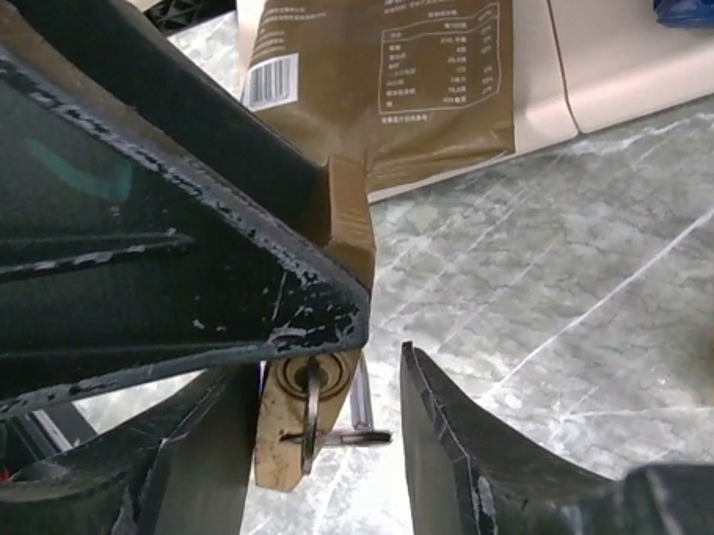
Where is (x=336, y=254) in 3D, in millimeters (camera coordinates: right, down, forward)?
(-4, -2, 116)

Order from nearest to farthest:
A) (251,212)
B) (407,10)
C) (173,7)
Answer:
(251,212) < (407,10) < (173,7)

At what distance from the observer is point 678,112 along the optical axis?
0.324 metres

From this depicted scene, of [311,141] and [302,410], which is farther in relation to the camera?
[311,141]

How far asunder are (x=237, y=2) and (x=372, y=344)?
0.984 ft

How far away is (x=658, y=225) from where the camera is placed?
31.6cm

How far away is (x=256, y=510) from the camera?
15.83 inches

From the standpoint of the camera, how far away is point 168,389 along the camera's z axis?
1.567 feet

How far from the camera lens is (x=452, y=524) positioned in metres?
0.074

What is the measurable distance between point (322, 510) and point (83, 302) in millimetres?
309

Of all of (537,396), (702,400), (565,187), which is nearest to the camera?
(702,400)

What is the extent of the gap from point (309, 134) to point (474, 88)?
104 mm

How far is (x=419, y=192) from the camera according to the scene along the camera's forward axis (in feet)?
1.307

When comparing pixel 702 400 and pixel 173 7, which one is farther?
pixel 173 7

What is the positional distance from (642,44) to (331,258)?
0.274 meters

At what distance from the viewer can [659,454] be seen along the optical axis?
28.8 cm

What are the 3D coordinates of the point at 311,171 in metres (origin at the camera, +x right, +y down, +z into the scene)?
(-0.011, -0.024, 0.155)

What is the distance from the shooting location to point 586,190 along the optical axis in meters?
0.340

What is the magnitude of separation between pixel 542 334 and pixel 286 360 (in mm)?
239

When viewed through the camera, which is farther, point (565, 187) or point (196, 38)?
point (196, 38)

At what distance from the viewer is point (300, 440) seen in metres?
0.130

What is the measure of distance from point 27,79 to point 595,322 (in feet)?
0.970

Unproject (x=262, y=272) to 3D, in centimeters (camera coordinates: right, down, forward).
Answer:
(-1.7, 0.1, 10.9)
